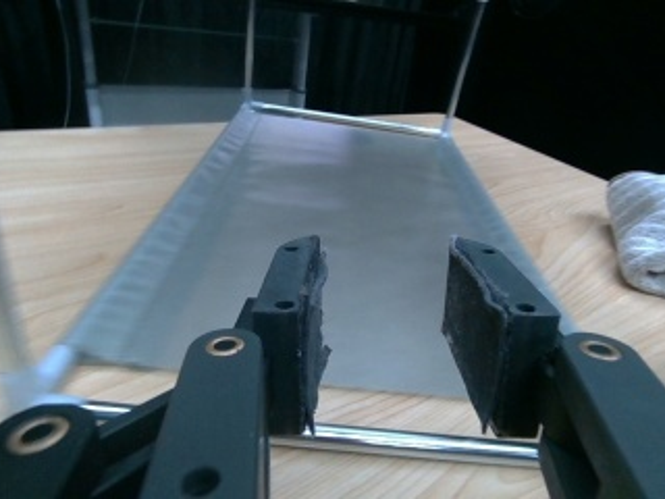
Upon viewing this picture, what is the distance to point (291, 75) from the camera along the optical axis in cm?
179.6

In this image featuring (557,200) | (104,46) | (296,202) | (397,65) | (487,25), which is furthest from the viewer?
(397,65)

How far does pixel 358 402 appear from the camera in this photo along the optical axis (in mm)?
207

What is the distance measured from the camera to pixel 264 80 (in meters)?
1.791

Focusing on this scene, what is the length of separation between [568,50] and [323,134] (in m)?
1.004

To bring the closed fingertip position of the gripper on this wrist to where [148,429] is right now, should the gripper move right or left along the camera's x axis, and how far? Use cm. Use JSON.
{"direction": "left", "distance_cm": 3.8}

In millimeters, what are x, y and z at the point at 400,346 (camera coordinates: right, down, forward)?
(37, 52, 243)

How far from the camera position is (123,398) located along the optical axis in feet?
0.631

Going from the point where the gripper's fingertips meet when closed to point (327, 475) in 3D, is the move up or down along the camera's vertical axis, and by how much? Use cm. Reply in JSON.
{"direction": "down", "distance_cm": 8.0}

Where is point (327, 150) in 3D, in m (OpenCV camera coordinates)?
(-0.006, -0.107, 0.491)

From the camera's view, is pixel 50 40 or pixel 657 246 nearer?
pixel 657 246

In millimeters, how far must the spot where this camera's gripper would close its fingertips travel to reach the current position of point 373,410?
112

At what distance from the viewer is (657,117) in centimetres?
98.7

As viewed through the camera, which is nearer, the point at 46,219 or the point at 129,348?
the point at 129,348

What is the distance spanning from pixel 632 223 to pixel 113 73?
1674 mm

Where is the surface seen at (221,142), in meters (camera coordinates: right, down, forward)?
(-0.112, -0.108, 0.457)

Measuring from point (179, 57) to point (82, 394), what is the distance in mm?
1784

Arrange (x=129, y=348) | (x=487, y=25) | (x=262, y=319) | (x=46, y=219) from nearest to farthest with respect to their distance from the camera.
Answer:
(x=262, y=319)
(x=129, y=348)
(x=46, y=219)
(x=487, y=25)

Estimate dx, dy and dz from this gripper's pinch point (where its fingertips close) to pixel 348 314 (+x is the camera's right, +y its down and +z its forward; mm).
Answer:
(-3, 30, 147)

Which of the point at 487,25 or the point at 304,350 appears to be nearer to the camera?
the point at 304,350

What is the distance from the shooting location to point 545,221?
1.358 feet

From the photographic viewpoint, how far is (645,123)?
3.323 feet

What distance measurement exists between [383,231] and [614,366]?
0.290 m

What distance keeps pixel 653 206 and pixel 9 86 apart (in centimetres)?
179.6

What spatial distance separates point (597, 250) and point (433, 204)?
0.143 meters

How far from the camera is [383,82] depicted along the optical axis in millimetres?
2353

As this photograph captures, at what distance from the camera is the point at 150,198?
344 mm
